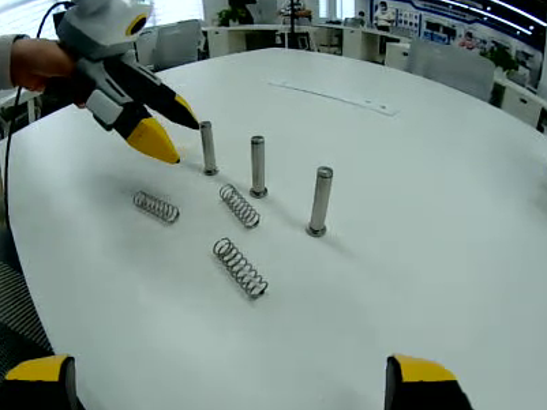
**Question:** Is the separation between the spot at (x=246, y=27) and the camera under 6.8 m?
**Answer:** Yep

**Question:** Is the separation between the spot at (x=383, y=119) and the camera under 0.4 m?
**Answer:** Nope

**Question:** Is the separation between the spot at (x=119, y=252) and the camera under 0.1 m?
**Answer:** Nope

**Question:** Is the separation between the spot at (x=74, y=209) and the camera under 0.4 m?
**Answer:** Yep

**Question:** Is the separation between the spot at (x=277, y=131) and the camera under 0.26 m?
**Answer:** Nope

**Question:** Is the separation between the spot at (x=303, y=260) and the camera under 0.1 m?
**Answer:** Nope

